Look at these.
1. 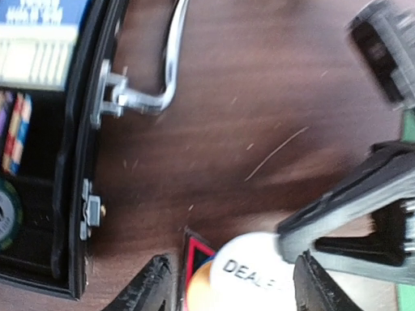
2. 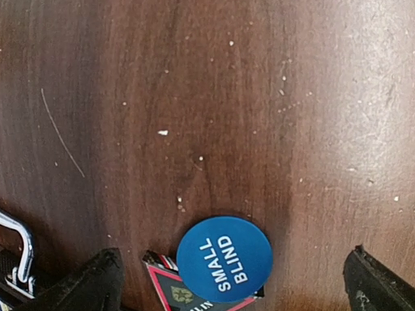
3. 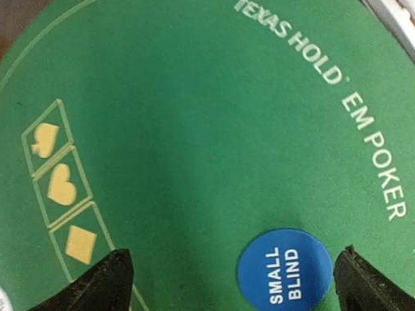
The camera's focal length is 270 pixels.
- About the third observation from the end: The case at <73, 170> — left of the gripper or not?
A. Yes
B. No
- A
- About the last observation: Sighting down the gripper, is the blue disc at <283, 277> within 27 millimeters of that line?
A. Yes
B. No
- B
